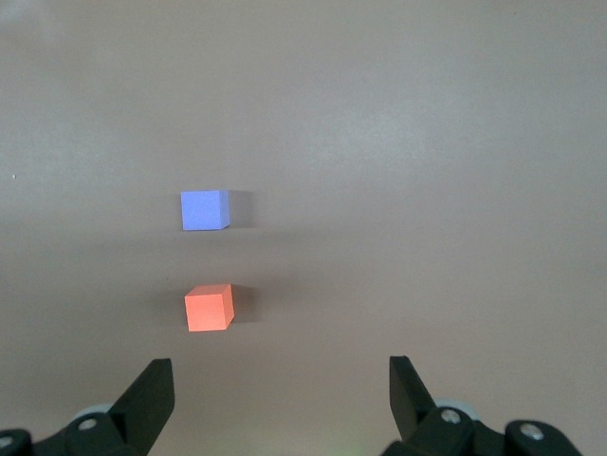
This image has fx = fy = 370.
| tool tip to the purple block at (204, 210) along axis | 41 centimetres |
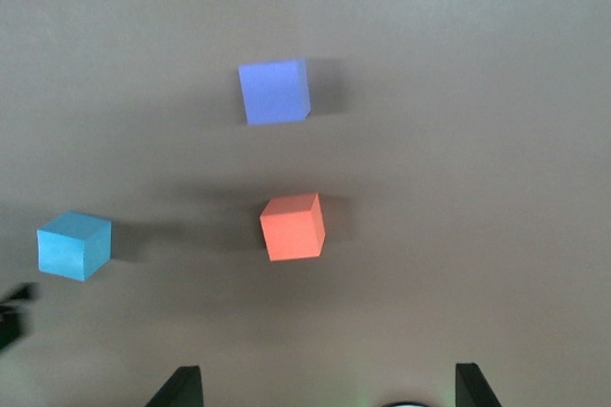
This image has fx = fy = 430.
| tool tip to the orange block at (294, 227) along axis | 34 centimetres |
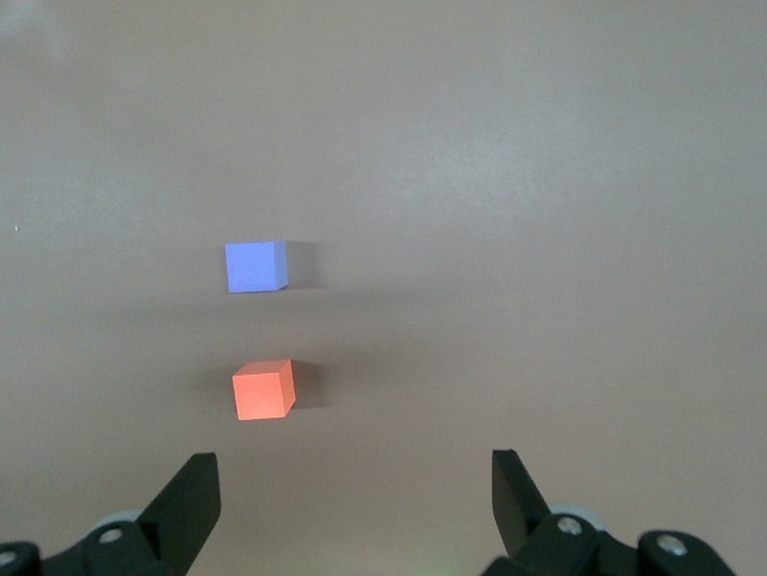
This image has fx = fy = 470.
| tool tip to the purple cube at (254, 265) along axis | 41 centimetres |
